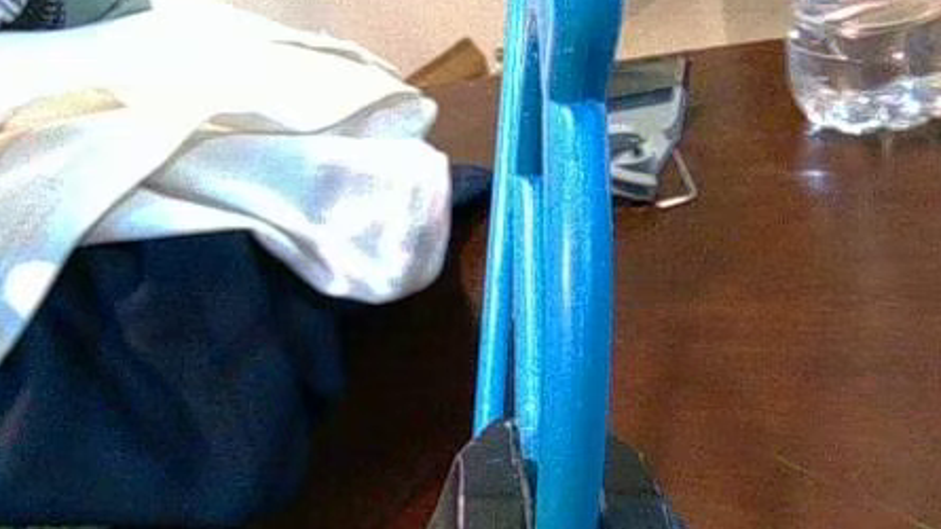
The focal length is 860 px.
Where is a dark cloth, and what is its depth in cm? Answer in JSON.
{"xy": [161, 394], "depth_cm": 24.5}
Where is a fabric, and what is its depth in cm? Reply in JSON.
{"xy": [146, 125], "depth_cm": 23.3}
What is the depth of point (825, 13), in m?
0.375
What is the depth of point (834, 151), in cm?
40.6
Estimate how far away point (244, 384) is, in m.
0.258
